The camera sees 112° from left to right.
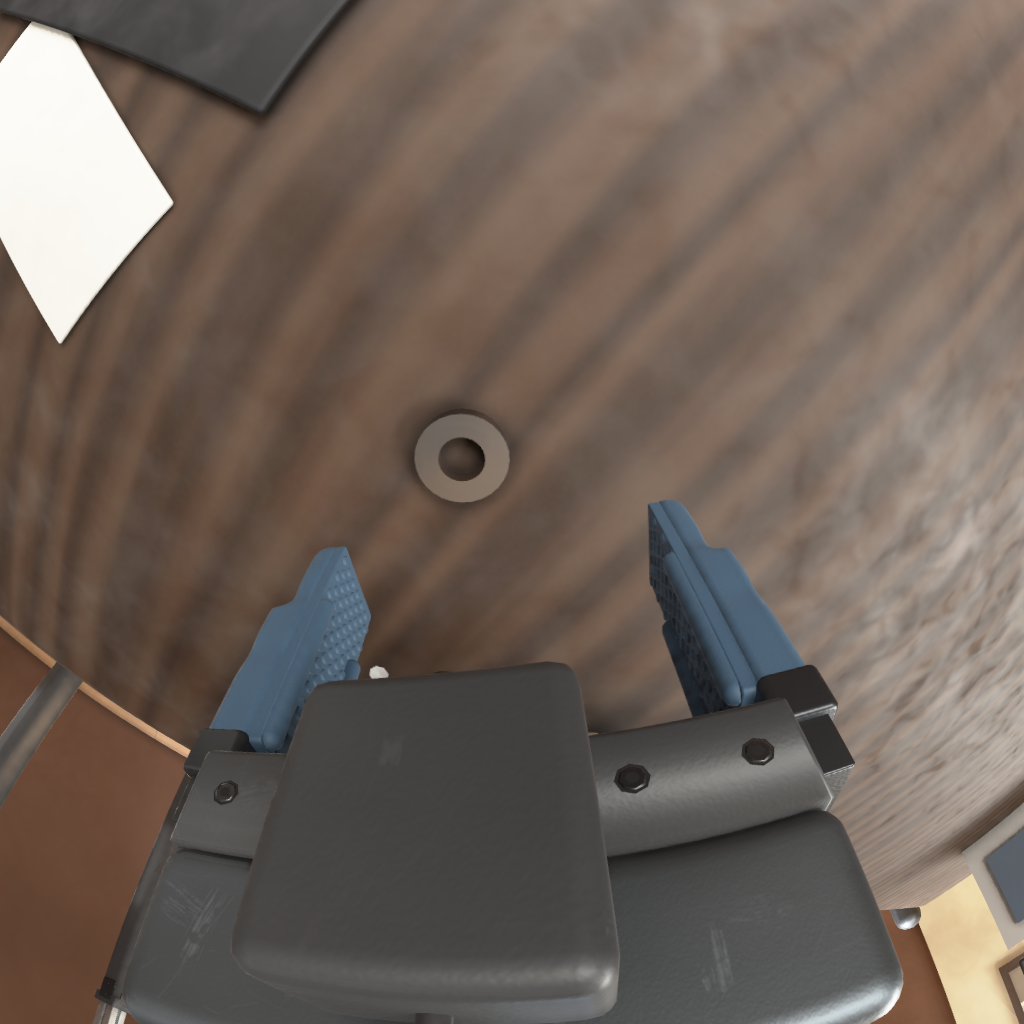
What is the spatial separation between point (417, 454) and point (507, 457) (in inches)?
1.49

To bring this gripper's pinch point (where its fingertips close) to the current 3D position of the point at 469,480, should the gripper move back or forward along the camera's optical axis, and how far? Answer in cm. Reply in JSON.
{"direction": "forward", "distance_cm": 6.5}

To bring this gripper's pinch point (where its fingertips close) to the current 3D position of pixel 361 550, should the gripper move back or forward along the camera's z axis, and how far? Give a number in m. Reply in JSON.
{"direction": "forward", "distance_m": 0.089}

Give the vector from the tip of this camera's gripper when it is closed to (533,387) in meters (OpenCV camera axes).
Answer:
(0.012, -0.067, 0.054)

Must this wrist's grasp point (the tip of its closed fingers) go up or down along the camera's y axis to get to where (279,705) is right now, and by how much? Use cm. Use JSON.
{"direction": "down", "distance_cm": 2.4}

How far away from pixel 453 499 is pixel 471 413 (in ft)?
0.128

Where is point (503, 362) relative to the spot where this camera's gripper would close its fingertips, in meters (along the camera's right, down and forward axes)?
(0.000, -0.077, 0.049)

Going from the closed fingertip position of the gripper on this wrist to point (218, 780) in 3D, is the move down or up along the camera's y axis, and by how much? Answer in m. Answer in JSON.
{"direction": "down", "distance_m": 0.027}

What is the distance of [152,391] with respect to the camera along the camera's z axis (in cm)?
20.5

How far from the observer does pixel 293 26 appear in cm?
12.9

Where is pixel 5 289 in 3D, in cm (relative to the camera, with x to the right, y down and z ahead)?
(-27.6, -12.1, 17.0)

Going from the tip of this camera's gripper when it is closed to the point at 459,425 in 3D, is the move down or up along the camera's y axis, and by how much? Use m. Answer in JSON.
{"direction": "up", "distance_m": 0.051}

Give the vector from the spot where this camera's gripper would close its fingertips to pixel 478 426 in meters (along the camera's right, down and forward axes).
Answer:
(-0.010, -0.051, 0.054)

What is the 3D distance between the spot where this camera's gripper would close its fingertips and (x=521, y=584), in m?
0.102

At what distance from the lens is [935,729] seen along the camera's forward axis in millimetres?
356

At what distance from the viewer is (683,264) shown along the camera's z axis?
0.188 metres

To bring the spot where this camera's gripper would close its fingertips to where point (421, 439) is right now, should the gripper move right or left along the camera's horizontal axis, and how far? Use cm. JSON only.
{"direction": "left", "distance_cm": 3.4}

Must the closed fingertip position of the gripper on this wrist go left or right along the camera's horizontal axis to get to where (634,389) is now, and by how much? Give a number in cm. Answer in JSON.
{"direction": "right", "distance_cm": 5.5}

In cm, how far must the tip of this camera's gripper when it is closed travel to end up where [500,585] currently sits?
10.2

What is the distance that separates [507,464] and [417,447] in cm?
3.8
